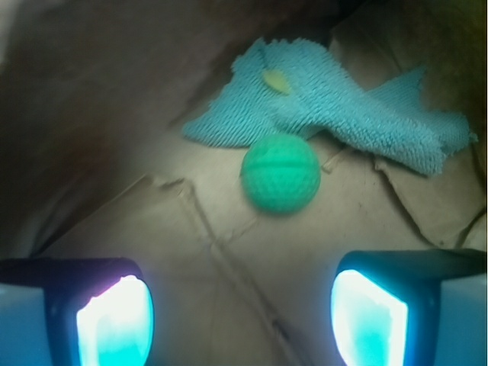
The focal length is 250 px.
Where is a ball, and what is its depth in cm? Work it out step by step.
Position in the image: (280, 171)
Edges: (241, 173), (320, 173)
Span in the image = 320 - 241 = 79 px
Real span: about 4.0 cm
Depth = focal length * real span / span in the image = 250 * 4.0 / 79 = 12.7 cm
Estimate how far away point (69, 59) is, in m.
0.09
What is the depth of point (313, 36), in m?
0.15
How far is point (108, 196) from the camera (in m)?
0.14
